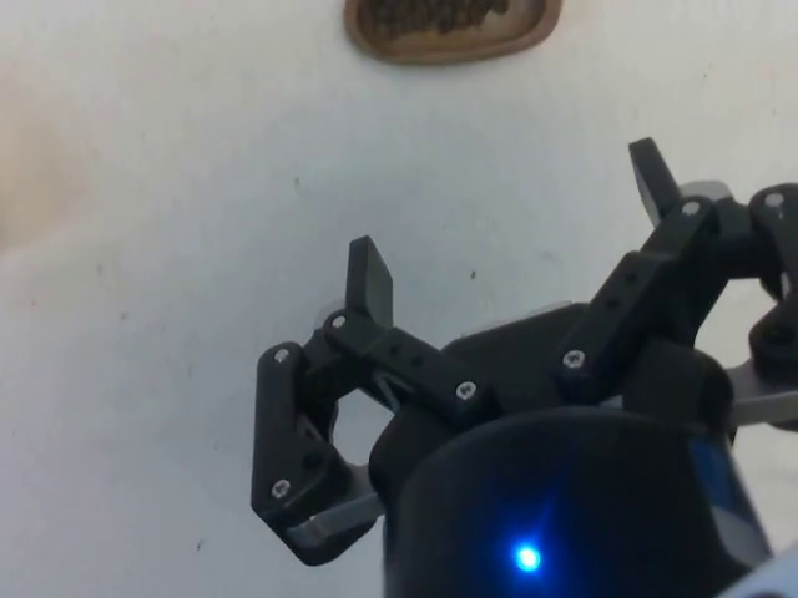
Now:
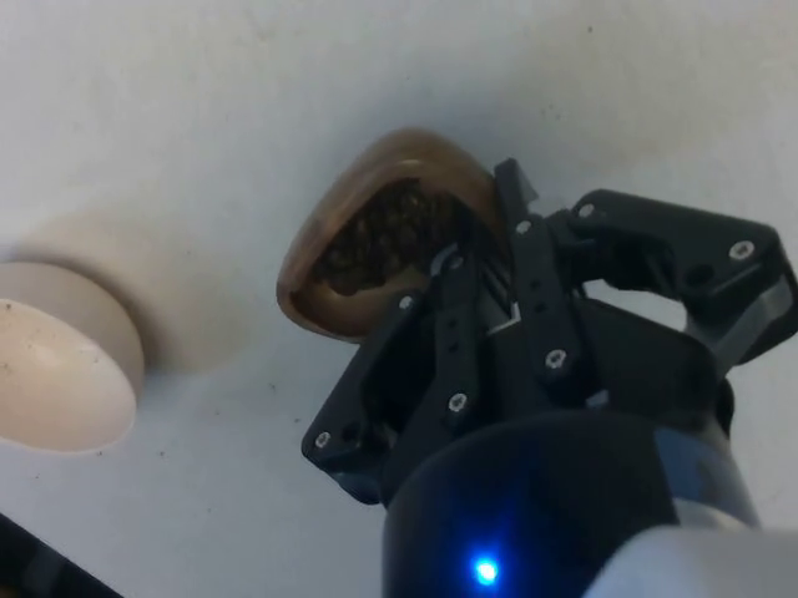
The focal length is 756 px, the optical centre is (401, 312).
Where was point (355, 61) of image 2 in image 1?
out of view
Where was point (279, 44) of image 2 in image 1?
out of view
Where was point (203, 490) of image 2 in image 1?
[8, 404]
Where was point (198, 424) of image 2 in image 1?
[11, 315]
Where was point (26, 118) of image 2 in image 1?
out of view
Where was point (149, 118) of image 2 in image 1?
out of view
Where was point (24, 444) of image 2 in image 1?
out of view
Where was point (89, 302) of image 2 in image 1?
out of view
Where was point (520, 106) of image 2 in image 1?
out of view
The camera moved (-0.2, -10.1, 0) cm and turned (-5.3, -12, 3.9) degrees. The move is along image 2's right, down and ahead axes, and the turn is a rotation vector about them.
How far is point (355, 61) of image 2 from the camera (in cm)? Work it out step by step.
Same point in image 1: out of view, so can't triangulate
Depth ~ 31.0 cm
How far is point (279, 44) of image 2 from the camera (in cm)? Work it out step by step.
Same point in image 1: out of view, so can't triangulate
Depth ~ 30.8 cm
